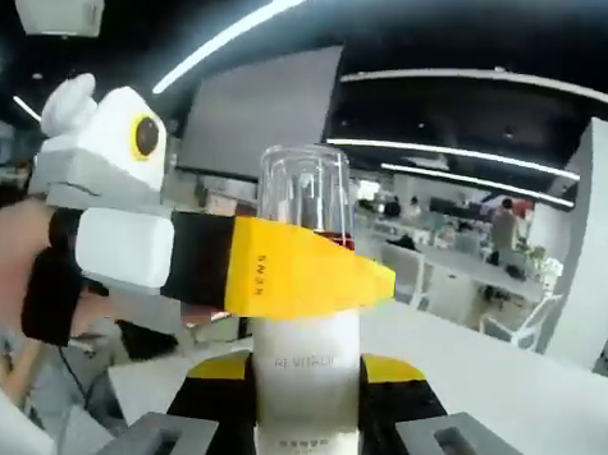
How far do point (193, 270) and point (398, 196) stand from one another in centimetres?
567.1

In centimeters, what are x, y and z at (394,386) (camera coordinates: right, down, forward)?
(2.9, 5.2, 7.4)

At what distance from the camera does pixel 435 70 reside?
86.46 inches

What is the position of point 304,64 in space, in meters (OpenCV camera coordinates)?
(-0.002, -0.393, 0.570)

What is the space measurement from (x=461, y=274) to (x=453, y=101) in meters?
2.256

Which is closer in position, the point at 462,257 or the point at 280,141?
the point at 280,141

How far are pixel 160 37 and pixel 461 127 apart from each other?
4181 millimetres

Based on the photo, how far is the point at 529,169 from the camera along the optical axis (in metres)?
3.578

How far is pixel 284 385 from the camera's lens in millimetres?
81

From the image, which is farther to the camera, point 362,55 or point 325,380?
point 362,55

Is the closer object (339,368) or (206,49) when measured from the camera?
(339,368)

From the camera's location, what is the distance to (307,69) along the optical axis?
0.562 meters

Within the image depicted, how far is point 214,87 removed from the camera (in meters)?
0.783

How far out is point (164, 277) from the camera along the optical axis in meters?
0.072

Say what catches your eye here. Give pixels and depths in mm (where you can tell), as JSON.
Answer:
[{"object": "white bottle", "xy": [305, 433], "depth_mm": 76}, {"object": "clear cap", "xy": [305, 191]}, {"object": "white table", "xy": [531, 408]}]

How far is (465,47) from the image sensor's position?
1811 millimetres

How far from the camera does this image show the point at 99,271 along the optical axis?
0.212 ft

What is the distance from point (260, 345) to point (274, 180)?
0.060 metres
